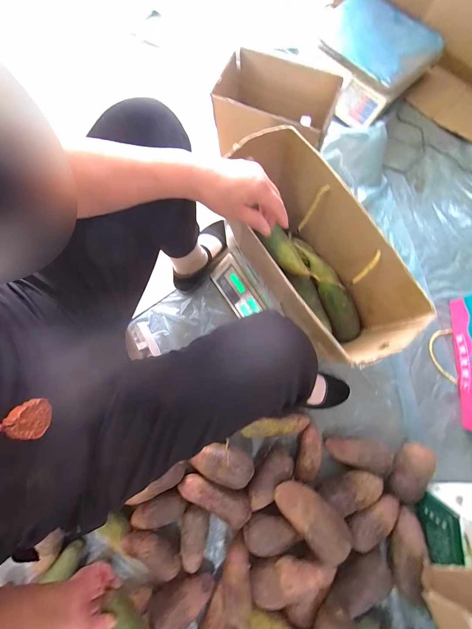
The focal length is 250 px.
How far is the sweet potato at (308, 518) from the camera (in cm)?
52.5
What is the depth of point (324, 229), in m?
0.383
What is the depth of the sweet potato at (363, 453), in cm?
60.9
